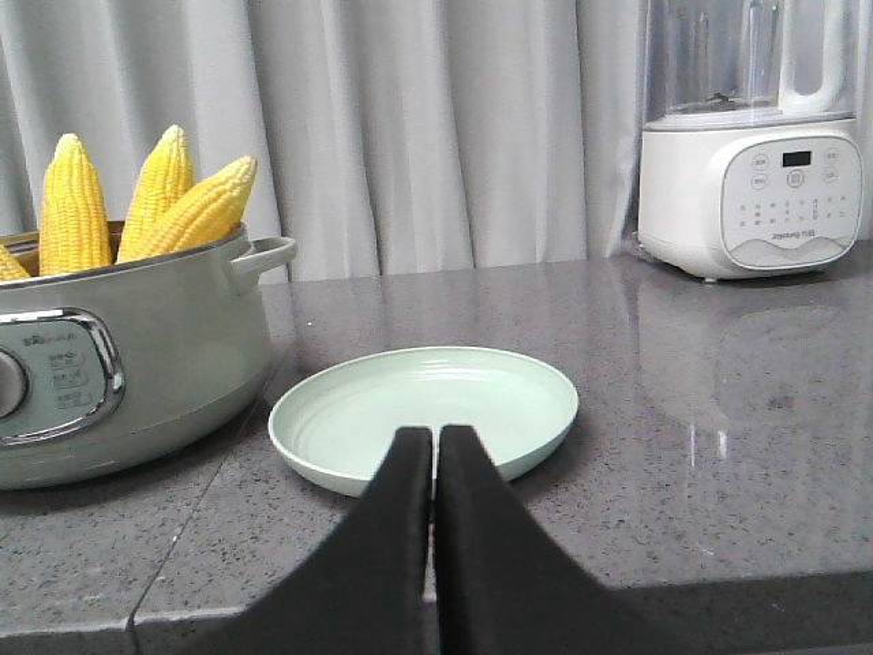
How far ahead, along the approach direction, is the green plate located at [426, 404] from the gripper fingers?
approximately 32.1 cm

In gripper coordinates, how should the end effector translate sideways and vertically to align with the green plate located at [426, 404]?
0.5 cm left; 16.6 cm down

